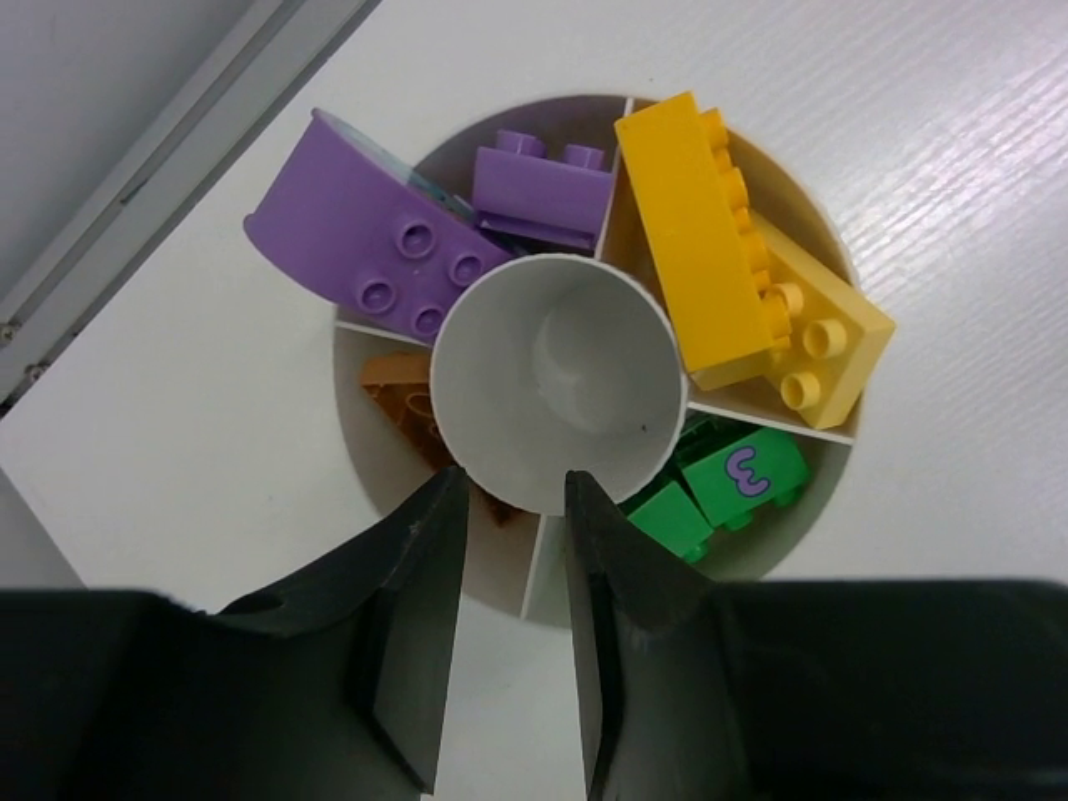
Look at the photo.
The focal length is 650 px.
The estimate for the length of the yellow brick located at (710, 257) is 7 cm.
A grasp on the yellow brick located at (710, 257) requires a jaw opening of about 2 cm.
